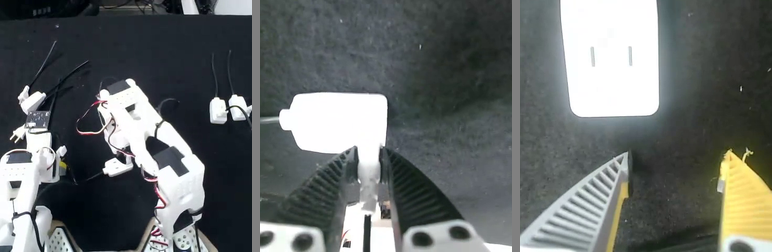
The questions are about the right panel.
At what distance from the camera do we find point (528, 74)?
4.65 inches

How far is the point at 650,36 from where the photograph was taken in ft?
0.320

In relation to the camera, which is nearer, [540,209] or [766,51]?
[766,51]

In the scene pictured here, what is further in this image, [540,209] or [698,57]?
[540,209]

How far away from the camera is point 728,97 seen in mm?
118

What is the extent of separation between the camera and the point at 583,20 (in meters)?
0.097

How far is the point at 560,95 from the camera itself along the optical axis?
0.394 feet

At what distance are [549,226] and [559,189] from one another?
4.8 cm

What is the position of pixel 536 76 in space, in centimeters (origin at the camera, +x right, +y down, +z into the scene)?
(-4.5, -2.1, 11.8)

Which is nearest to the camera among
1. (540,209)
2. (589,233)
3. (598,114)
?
(589,233)

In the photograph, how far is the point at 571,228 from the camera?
84 mm

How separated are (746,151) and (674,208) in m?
0.043

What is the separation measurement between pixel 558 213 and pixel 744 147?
0.266ft

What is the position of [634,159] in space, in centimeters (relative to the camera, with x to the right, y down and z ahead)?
(-0.5, 1.5, 12.6)

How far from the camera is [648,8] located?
95mm

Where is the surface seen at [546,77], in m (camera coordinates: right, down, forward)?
(-0.042, -0.020, 0.118)

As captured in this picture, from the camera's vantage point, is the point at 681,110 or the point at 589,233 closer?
the point at 589,233

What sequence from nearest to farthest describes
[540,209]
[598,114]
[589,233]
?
1. [589,233]
2. [598,114]
3. [540,209]

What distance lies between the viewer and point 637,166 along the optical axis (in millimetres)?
127

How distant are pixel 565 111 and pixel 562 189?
0.122 feet

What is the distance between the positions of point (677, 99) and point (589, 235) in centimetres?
6.4

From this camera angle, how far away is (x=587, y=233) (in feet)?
0.269

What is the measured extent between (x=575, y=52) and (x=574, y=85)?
12 millimetres
